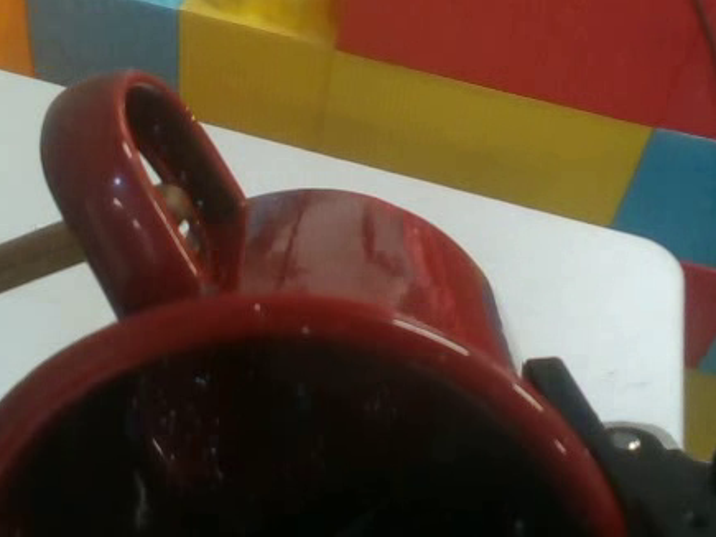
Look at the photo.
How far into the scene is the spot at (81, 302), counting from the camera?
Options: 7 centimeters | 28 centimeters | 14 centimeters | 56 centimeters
56 centimeters

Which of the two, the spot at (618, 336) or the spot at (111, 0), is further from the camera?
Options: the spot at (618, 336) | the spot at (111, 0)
the spot at (111, 0)

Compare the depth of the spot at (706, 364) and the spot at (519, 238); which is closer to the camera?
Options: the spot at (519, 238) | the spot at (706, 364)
the spot at (519, 238)

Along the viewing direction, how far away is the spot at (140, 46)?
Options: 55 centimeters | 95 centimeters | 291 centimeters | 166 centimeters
95 centimeters

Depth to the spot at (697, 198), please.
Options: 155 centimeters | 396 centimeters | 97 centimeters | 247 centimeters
97 centimeters

